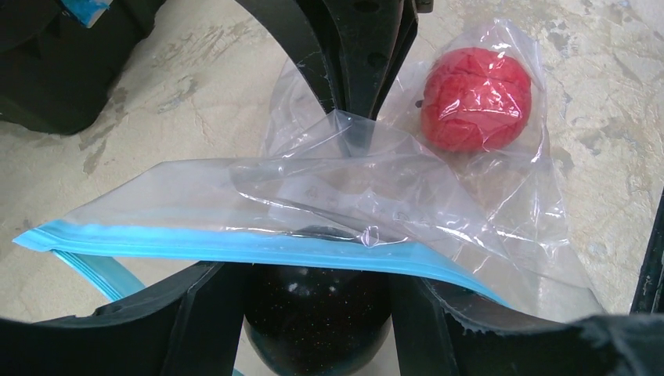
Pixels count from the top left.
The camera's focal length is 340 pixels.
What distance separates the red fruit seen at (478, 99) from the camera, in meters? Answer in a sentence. The camera sees the red fruit seen at (478, 99) at a depth of 0.191 meters.
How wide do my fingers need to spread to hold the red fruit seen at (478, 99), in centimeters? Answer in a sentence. The estimated width of the red fruit seen at (478, 99) is 6.2 centimeters.
